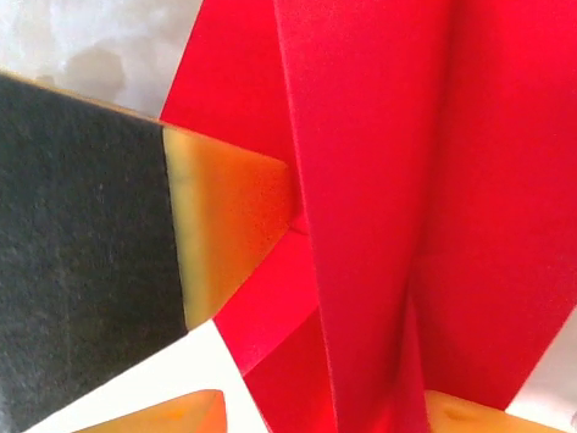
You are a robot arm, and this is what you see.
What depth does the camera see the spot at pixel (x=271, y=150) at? About 4.8 in
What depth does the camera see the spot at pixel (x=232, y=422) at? About 5.5 in
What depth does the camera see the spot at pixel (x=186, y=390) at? About 5.8 in
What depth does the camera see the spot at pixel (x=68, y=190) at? About 2.5 in
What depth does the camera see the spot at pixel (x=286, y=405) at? About 4.9 in
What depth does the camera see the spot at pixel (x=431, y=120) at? About 3.7 in
